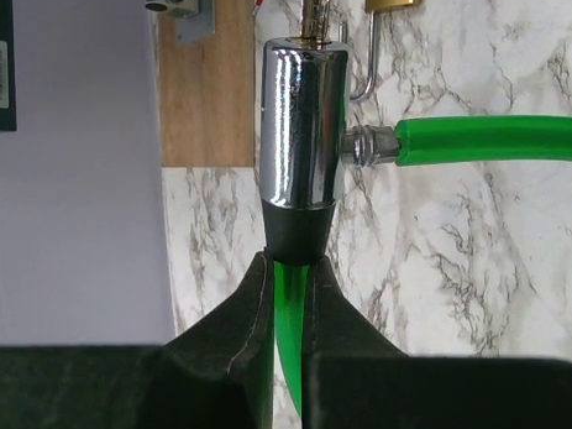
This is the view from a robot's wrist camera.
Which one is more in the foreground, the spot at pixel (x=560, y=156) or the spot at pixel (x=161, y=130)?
the spot at pixel (x=560, y=156)
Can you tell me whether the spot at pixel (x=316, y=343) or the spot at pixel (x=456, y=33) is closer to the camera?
the spot at pixel (x=316, y=343)
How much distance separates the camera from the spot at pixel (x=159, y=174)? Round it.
approx. 79 cm
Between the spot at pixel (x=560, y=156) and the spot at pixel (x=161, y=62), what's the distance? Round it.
approx. 69 cm
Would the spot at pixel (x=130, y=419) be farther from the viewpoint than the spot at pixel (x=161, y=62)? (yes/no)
no
